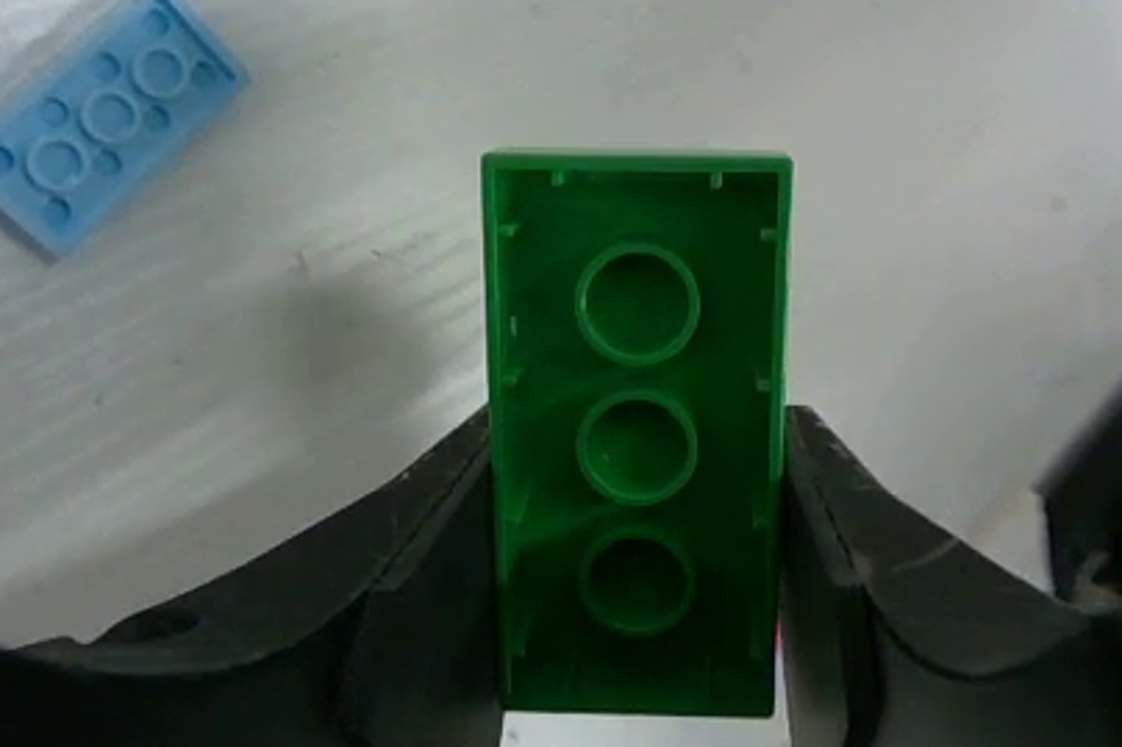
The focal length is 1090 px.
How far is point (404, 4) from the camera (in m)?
0.154
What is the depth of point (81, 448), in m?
0.131
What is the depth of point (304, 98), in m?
0.145
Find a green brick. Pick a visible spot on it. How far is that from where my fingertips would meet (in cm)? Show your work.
Where the fingertips would meet: pixel (665, 428), depth: about 14.9 cm
Green brick: pixel (637, 267), depth: about 11.5 cm
Forward = object depth - fingertip depth = 11.5 - 14.9 = -3.4 cm
Right of the fingertips: about -0.2 cm
Down from the fingertips: about -2.1 cm
Straight-line distance = sqrt(forward^2 + right^2 + down^2) = sqrt((-3.4)^2 + (-0.2)^2 + (-2.1)^2) = 4.0 cm
